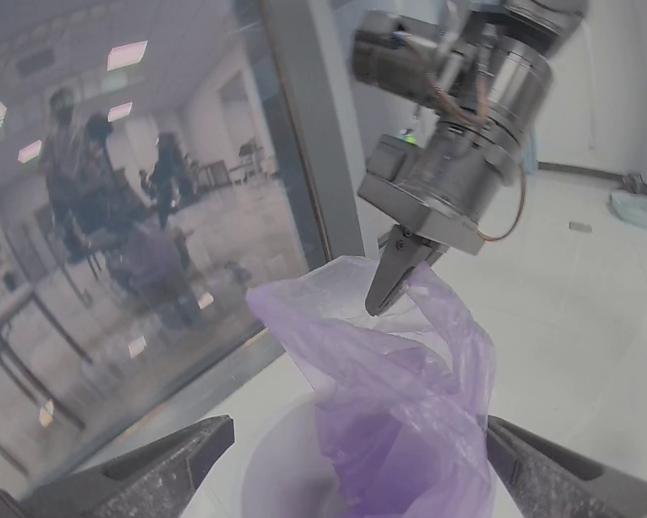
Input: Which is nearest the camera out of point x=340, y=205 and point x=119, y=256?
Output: point x=119, y=256
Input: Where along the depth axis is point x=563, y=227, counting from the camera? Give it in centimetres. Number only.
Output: 89.7
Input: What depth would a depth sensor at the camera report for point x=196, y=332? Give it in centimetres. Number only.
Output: 61.3
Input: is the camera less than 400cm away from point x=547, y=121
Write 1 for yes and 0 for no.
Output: 1
